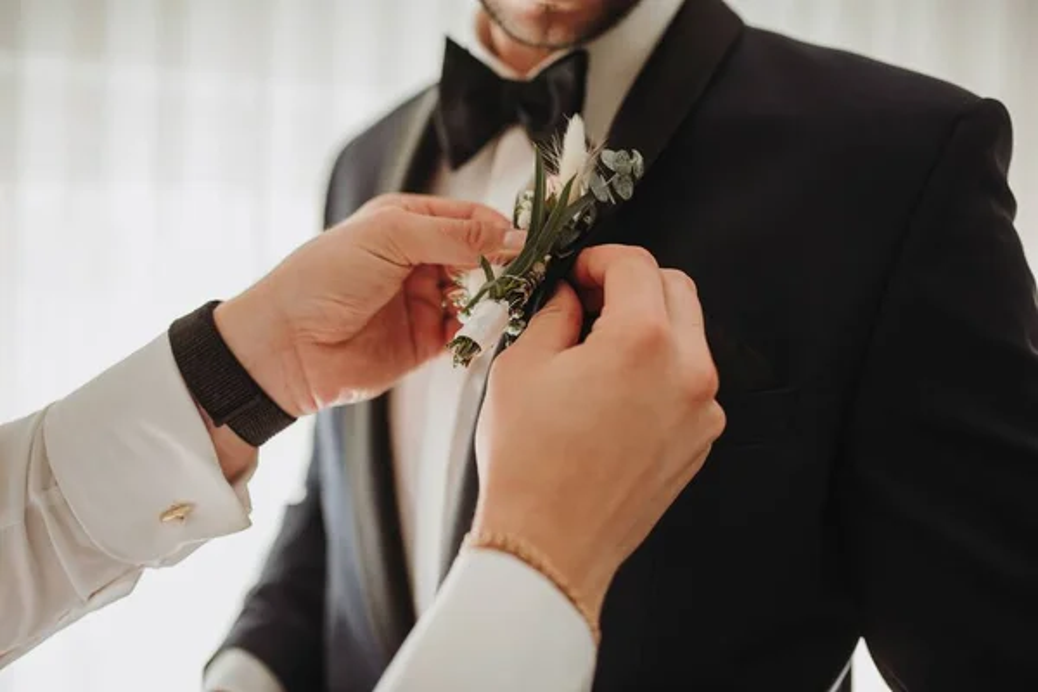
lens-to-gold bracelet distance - 0.609 metres.
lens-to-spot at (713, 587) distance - 0.749 metres.
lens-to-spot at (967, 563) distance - 0.704 metres.
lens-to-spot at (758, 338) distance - 0.747 metres.
